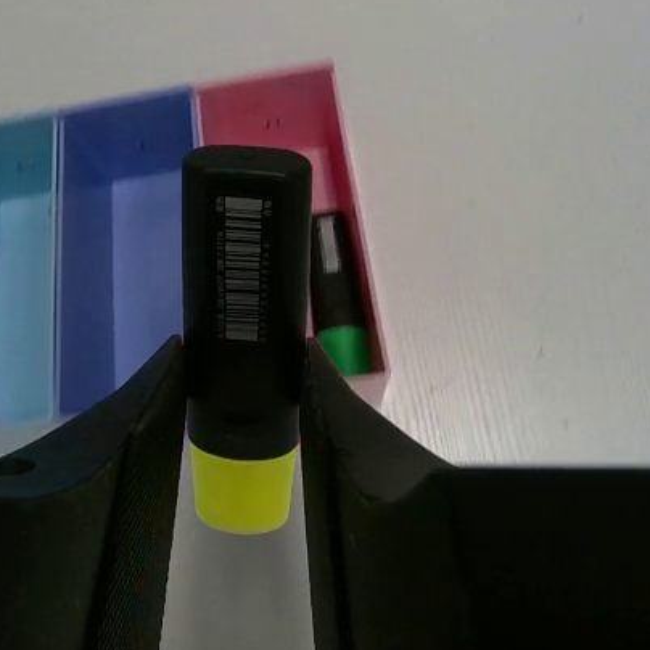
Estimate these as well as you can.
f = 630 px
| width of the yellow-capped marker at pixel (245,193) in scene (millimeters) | 24 |
